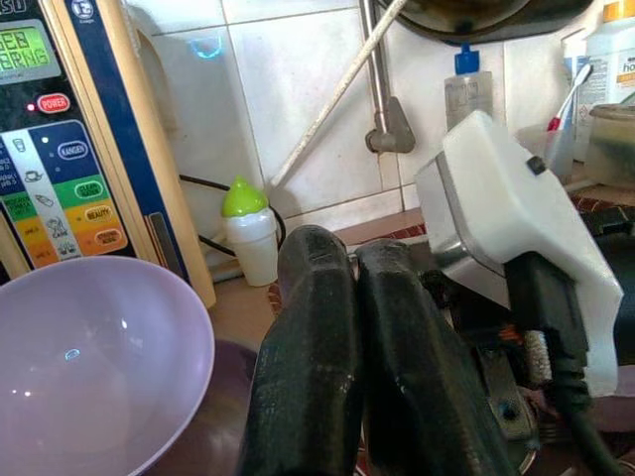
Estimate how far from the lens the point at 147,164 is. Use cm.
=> 30cm or so.
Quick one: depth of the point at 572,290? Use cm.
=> Estimated at 10cm.
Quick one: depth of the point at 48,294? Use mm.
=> About 248mm.
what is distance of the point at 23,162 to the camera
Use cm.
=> I'd estimate 27cm.
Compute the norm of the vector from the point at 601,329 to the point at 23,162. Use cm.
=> Approximately 33cm.
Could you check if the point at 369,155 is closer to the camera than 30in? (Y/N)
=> Y
